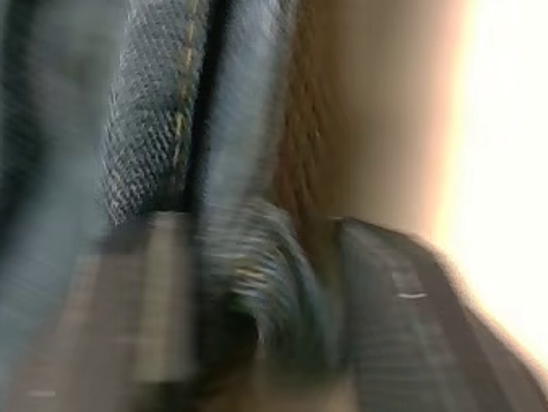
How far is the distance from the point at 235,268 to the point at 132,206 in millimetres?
18

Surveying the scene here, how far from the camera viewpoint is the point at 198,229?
0.085 m

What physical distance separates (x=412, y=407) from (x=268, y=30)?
0.060 meters

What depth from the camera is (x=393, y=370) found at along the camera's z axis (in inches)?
2.89

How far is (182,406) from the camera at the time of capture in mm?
62

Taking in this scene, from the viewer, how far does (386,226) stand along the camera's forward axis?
4.31 inches

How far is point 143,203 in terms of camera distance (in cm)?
8.9

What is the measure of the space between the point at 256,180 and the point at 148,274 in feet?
0.078

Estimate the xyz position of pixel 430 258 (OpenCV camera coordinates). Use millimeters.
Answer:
(18, 6, 79)

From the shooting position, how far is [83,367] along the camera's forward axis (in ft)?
0.199

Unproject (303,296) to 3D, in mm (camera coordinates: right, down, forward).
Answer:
(4, 12, 84)

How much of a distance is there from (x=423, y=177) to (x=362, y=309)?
0.043 meters

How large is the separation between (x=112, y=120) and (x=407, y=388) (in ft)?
0.185

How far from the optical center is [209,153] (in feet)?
0.305

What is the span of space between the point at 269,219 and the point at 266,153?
0.036 ft

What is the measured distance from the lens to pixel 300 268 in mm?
85

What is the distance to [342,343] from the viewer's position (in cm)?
8.5

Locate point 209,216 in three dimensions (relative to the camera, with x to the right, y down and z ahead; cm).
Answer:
(-0.9, 0.1, 8.7)
